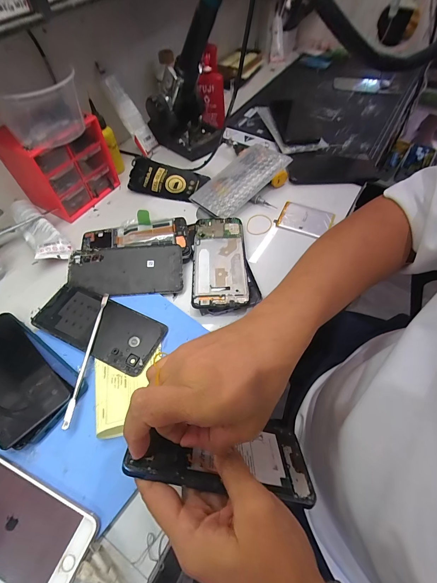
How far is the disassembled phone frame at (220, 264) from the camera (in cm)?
39.3
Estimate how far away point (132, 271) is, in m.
0.373
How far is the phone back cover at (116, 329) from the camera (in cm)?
34.2
